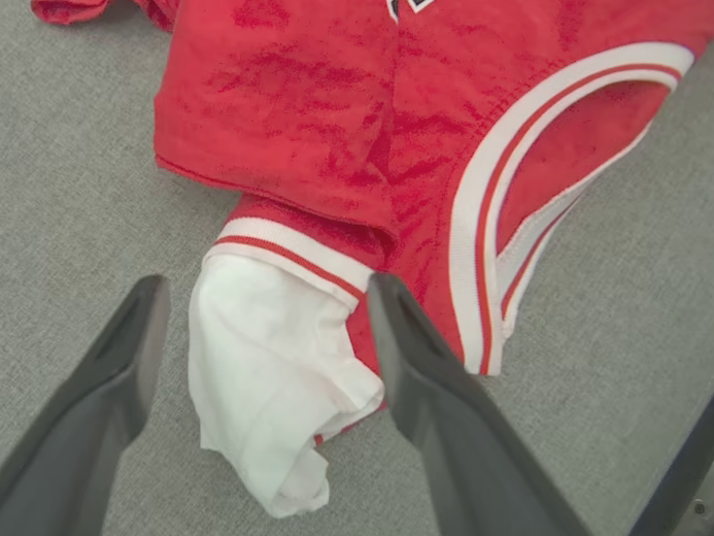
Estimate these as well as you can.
Q: is the point at (78, 435) more distant from the lens than the point at (388, 321)
Format: JSON
A: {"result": false}
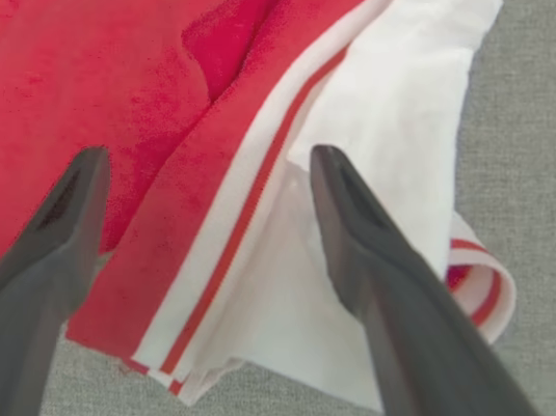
Q: is the point at (365, 292) more distant from the lens than the point at (253, 161)
Format: JSON
A: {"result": false}
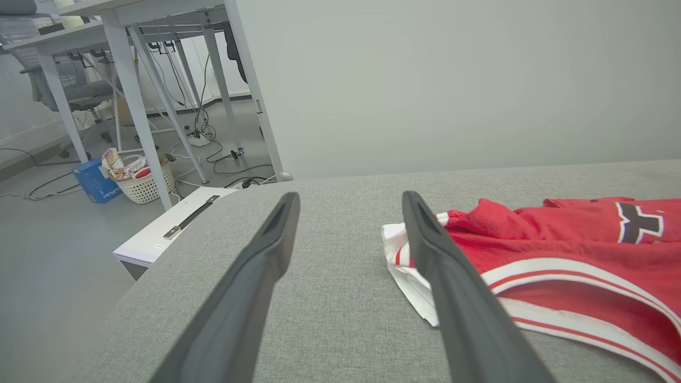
Q: is the point at (237, 241) more distant from the lens than the point at (493, 39)
Format: JSON
A: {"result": false}
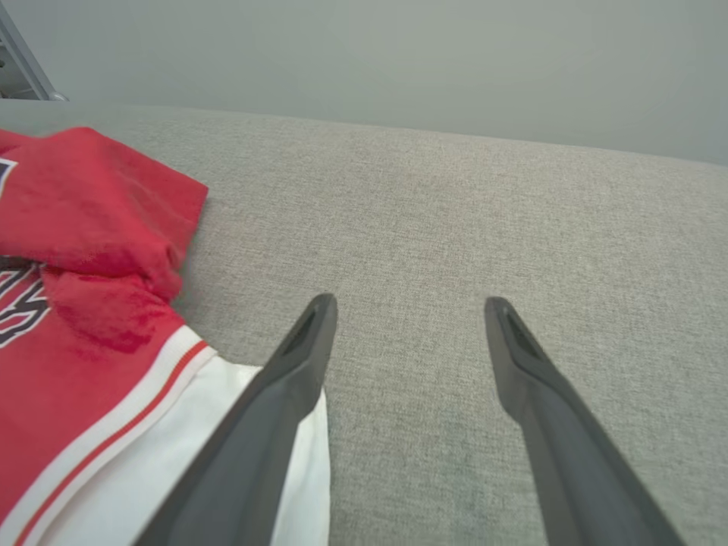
Q: is the point at (56, 430) more distant from the lens than the point at (67, 145)
Format: JSON
A: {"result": false}
